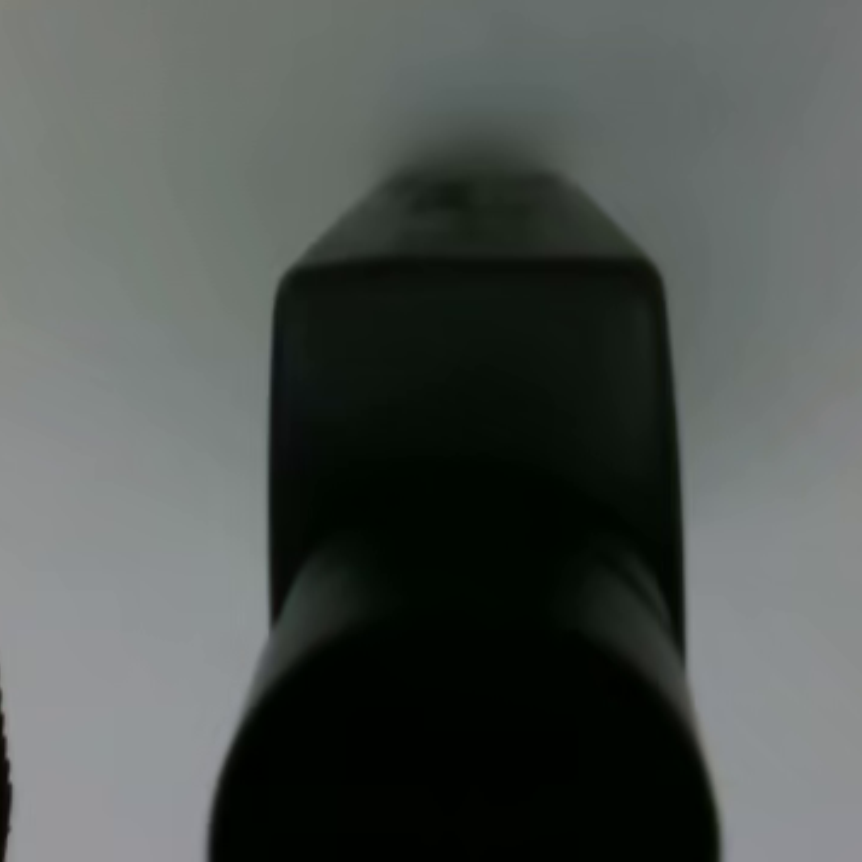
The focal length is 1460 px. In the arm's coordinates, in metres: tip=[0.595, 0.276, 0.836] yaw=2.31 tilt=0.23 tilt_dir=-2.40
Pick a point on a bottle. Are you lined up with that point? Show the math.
Bottle: at (475, 427)
Where the gripper would land: (477, 648)
Offset right in the picture ≈ 0.001 m
Offset up in the picture ≈ 0.016 m
Picture right, in the arm's axes = (cos(yaw), sin(yaw)) = (cos(2.31), sin(2.31)) = (-0.674, 0.739)
Picture up, in the arm's axes = (-sin(yaw), cos(yaw)) = (-0.739, -0.674)
Move = offset right × picture right + offset up × picture up = 0.001 × (-0.674, 0.739) + 0.016 × (-0.739, -0.674) = (-0.012, -0.010) m
Target = tip + move = (0.595, 0.276) + (-0.012, -0.010) = (0.583, 0.266) m
Length of the move = √((-0.012)² + (-0.010)²) = 0.016 m
Lined up (within 0.02 m)? 0.016 < 0.02, so yes
